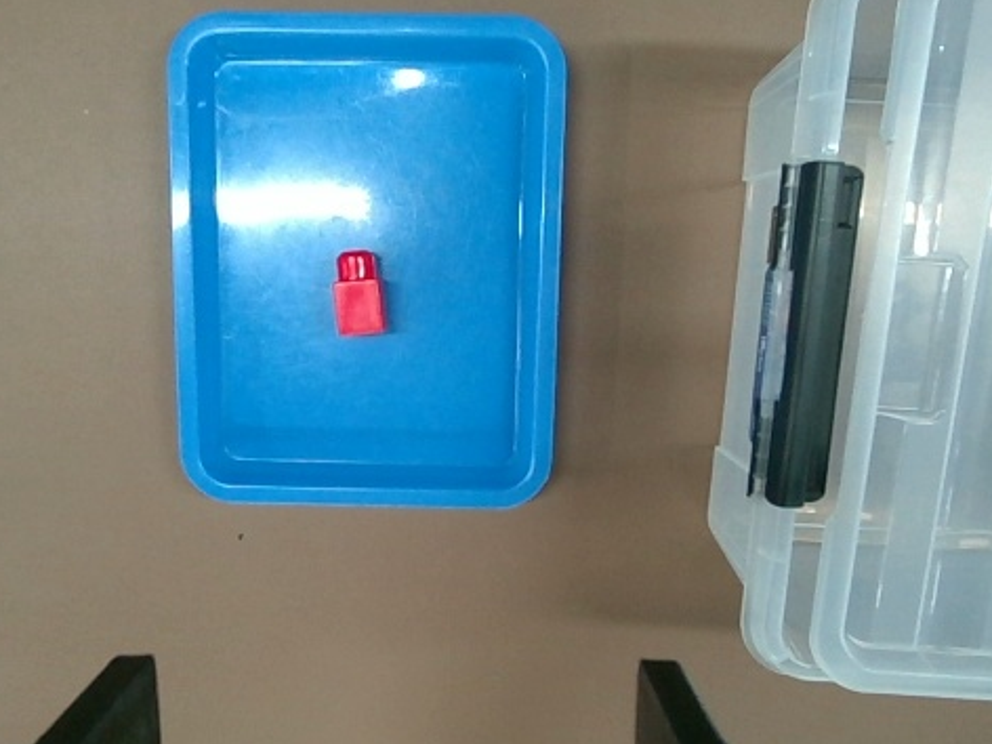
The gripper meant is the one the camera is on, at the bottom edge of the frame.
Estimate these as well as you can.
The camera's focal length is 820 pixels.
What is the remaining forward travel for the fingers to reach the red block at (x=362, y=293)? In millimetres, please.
405
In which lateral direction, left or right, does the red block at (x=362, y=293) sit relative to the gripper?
left
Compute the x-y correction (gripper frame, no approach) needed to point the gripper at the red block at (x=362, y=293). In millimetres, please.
49 left / 100 up
